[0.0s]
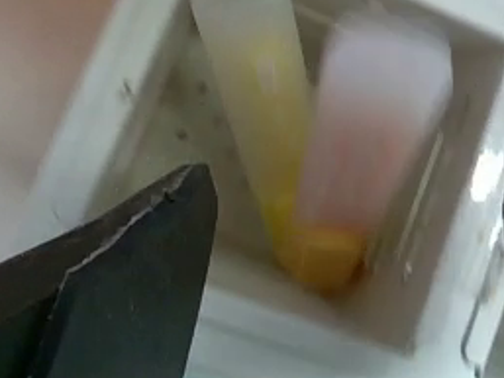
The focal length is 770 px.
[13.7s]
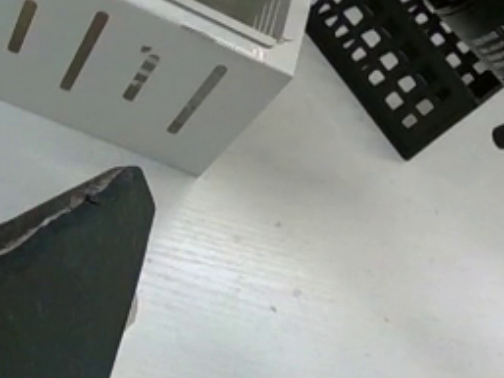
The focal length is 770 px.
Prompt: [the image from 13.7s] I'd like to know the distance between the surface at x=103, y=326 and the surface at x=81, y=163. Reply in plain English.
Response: Measured point to point, the surface at x=103, y=326 and the surface at x=81, y=163 are 337 millimeters apart.

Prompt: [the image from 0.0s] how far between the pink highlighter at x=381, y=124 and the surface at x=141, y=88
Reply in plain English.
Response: The vector from the pink highlighter at x=381, y=124 to the surface at x=141, y=88 has a length of 55 millimeters.

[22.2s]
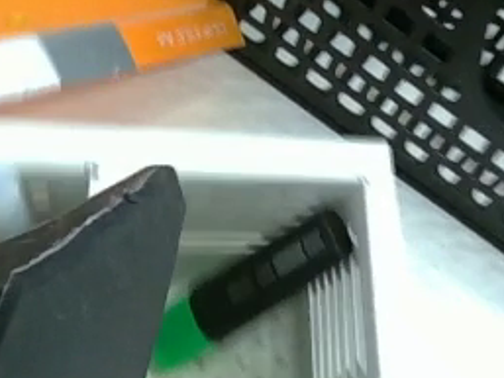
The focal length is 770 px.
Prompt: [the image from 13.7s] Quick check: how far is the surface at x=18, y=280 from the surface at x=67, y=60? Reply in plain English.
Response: The estimated distance from the surface at x=67, y=60 to the surface at x=18, y=280 is 320 millimeters.

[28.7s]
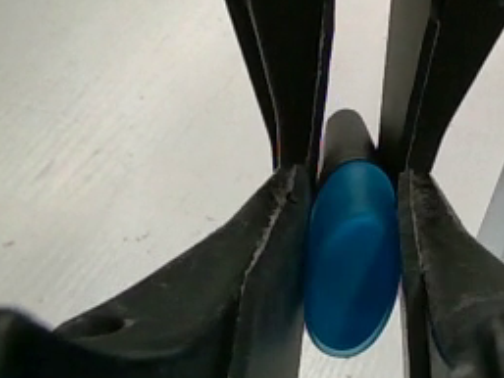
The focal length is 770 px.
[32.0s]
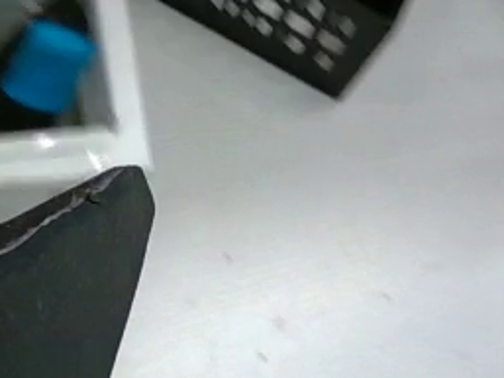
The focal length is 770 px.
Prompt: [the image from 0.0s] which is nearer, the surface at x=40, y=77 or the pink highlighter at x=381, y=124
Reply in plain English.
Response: Looking at the surface at x=40, y=77 and the pink highlighter at x=381, y=124, the camera sits closer to the pink highlighter at x=381, y=124.

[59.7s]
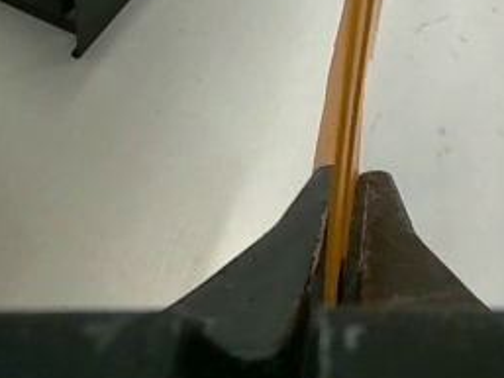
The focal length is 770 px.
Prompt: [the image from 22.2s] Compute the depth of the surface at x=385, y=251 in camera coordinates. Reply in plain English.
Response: The depth of the surface at x=385, y=251 is 272 millimeters.

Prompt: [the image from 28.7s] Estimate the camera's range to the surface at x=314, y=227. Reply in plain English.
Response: The range from the camera to the surface at x=314, y=227 is 137 millimeters.

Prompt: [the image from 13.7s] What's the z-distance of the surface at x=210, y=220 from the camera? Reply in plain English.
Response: The surface at x=210, y=220 appears at a camera distance of 485 millimeters.

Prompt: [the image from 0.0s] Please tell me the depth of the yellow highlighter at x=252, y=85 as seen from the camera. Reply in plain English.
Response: Measured from the camera, the yellow highlighter at x=252, y=85 is 177 millimeters away.

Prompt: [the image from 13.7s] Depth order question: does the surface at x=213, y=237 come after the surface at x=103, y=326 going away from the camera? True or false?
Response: true

